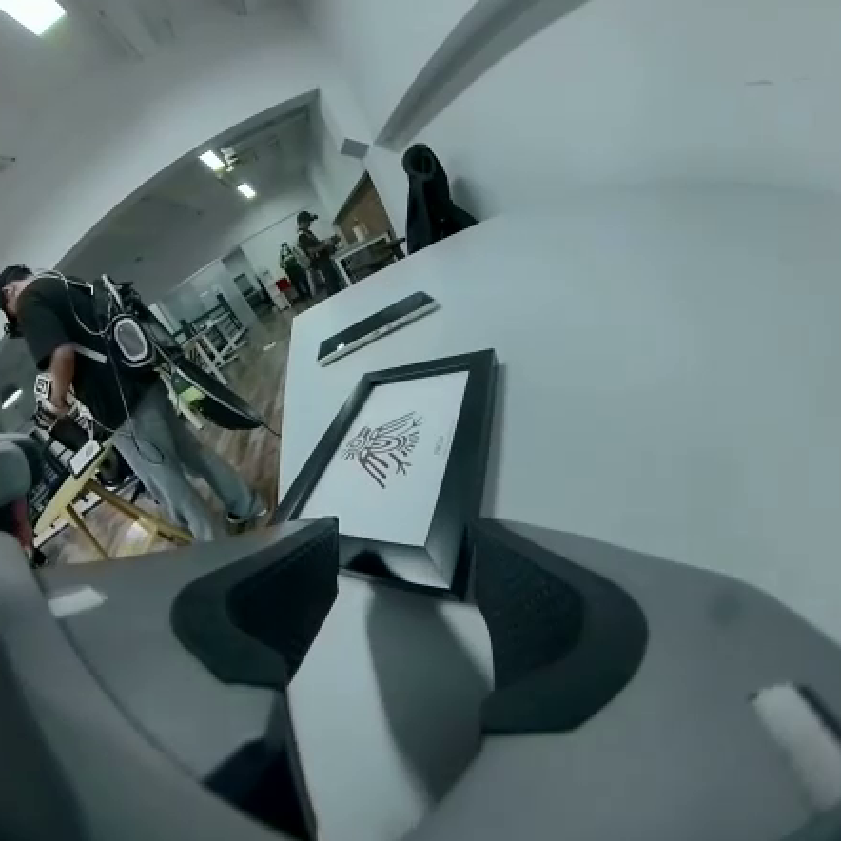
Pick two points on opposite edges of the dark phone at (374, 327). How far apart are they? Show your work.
Actual size: about 15.4 cm
Opposite edges: (319, 355), (433, 298)
Size in the image = sqrt((433 - 319)^2 + (355 - 298)^2) = 127 px
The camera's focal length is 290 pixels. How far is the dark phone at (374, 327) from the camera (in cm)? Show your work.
Distance from the camera = focal length * actual size / size in the image = 290 * 15.4 / 127 = 35.2 cm
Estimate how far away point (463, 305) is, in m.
0.30
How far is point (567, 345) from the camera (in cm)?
17.3
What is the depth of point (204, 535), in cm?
106.6
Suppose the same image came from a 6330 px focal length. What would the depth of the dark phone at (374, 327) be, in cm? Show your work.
Distance from the camera = focal length * actual size / size in the image = 6330 * 15.4 / 127 = 767.6 cm
